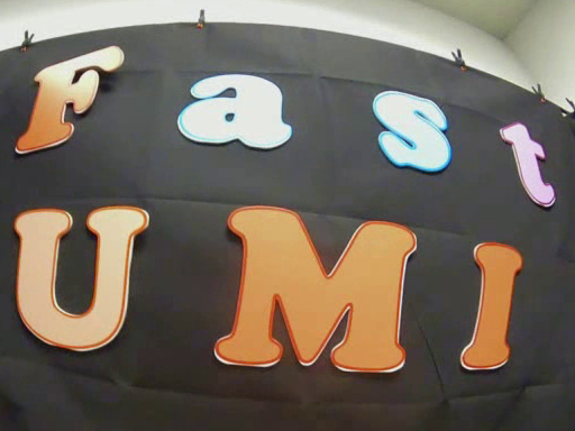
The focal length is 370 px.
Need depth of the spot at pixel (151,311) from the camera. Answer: The spot at pixel (151,311) sits 22.7 inches from the camera.
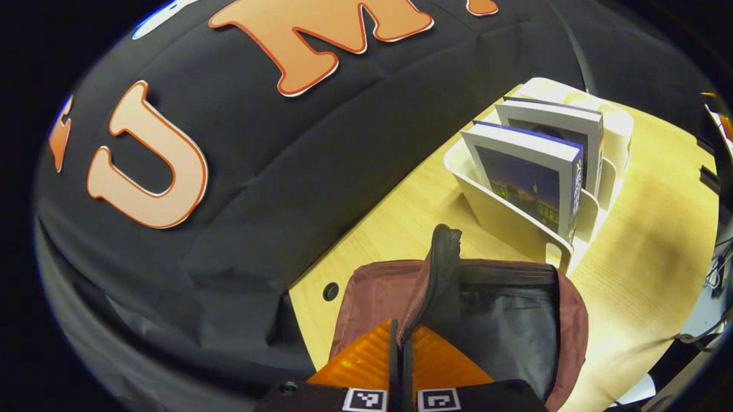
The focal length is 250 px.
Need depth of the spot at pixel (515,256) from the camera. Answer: The spot at pixel (515,256) sits 14.6 inches from the camera.
